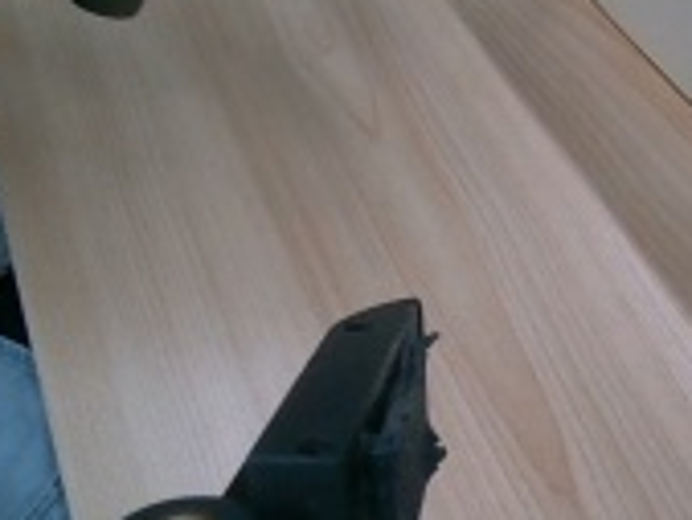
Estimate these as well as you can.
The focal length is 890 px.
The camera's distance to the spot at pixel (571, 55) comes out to 29.8 cm.
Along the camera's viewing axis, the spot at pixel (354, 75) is 32.5 cm out.
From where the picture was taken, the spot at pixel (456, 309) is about 25.7 cm away.
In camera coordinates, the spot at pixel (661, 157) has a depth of 26.3 cm.
